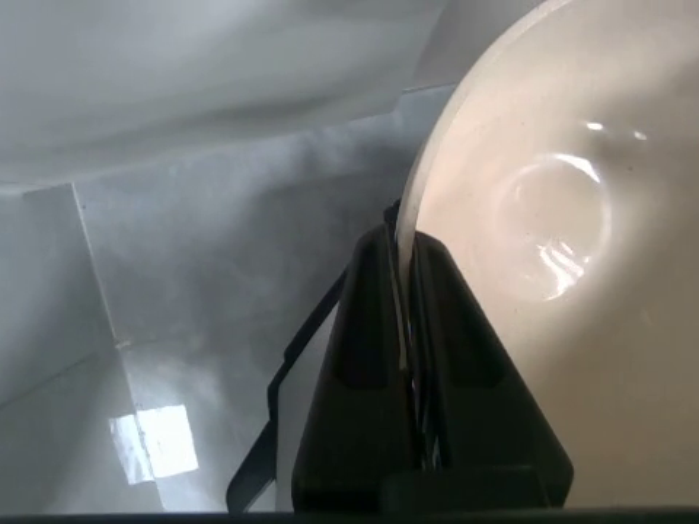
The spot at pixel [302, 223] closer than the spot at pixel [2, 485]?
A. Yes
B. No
B
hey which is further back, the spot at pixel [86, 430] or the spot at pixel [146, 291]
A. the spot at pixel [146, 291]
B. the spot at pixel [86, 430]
A
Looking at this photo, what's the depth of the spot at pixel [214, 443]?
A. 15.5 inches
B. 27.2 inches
B
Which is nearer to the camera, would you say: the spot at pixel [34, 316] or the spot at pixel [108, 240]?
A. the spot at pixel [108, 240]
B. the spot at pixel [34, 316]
B
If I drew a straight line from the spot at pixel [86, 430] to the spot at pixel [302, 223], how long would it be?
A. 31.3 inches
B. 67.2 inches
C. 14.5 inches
C
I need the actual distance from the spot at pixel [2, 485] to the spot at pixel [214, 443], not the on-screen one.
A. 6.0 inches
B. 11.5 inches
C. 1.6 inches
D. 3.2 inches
B
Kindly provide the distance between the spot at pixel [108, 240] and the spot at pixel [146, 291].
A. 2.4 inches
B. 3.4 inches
B
